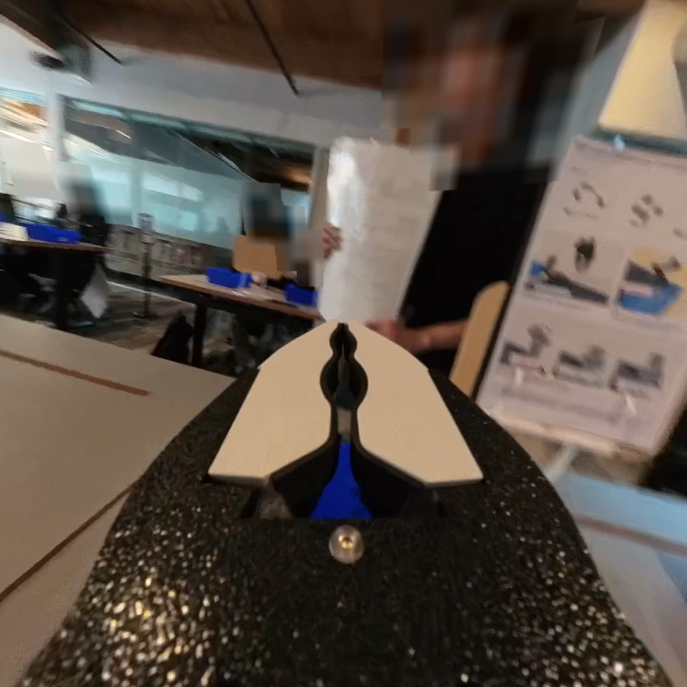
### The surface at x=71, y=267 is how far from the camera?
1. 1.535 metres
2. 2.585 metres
2

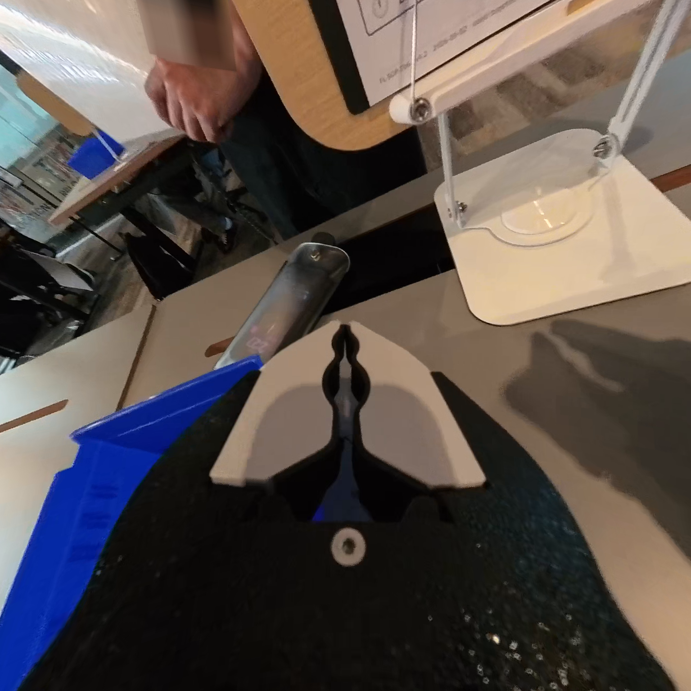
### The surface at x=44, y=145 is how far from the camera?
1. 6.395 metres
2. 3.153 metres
2

